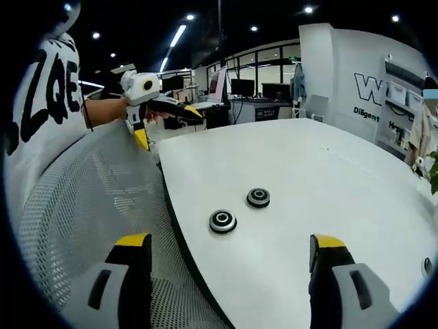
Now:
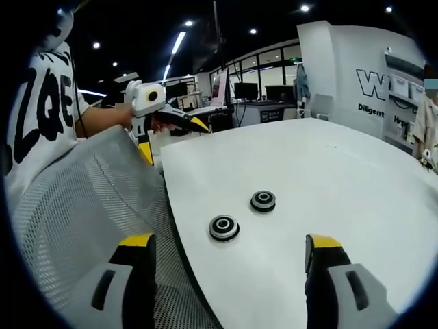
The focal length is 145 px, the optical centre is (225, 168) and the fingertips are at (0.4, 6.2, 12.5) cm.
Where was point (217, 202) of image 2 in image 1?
[215, 197]
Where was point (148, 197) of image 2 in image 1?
[148, 191]
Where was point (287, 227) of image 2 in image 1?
[280, 223]
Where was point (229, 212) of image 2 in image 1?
[227, 207]
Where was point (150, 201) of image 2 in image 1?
[151, 195]
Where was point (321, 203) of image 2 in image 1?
[314, 202]
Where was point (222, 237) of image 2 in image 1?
[221, 230]
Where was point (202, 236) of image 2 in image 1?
[203, 228]
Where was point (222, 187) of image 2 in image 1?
[219, 183]
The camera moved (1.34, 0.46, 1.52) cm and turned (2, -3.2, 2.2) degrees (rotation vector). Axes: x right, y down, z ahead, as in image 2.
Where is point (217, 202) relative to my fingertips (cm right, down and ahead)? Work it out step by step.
Same point in image 1: (215, 197)
Lens distortion: small
Without the rotation = (215, 197) rotated by (-2, 3.2, -2.2) degrees = (224, 202)
Disparity in x = 224 - 217 = 7 px, too small to triangulate
Depth by eye ~ 27.1 cm
Right of the camera ~ -1.4 cm
Down from the camera ~ 6.5 cm
From the fingertips = (right, down, depth) - fingertips = (-1.4, 6.5, 27.1) - (0.4, 6.2, 12.5) = (-1.8, 0.3, 14.6) cm
Between the fingers? no
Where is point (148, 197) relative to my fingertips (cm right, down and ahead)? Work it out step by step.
Same point in image 1: (148, 191)
Lens distortion: large, but it has little effect on this depth
Without the rotation = (148, 191) rotated by (-2, 3.2, -2.2) degrees = (159, 198)
Disparity in x = 159 - 148 = 11 px
Pixels from centre = 159 - 225 = -66 px
Depth = (focal length * move right - pixels from centre * move ahead) / disparity = (145 * 1.34 - (-66) * 1.52) / 11 = (194.3 - (-100.32)) / 11 = 294.62 / 11 = 26.8 cm
Right of the camera ~ -16.1 cm
Down from the camera ~ 6.0 cm
From the fingertips = (right, down, depth) - fingertips = (-16.1, 6.0, 26.8) - (0.4, 6.2, 12.5) = (-16.5, -0.2, 14.3) cm
Between the fingers? no
